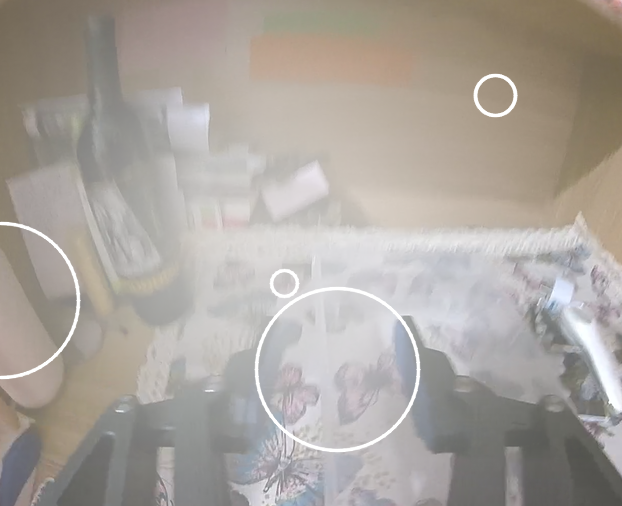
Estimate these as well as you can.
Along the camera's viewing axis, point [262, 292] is 32.2 cm out.
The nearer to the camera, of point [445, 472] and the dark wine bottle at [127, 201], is point [445, 472].
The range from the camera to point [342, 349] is 26.9 cm.
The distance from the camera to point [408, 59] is 32.7 cm.
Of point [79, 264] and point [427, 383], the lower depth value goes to point [427, 383].
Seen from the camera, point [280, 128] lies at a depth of 37.7 cm.
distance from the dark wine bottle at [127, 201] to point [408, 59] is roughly 35.5 cm
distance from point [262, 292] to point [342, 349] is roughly 10.4 cm
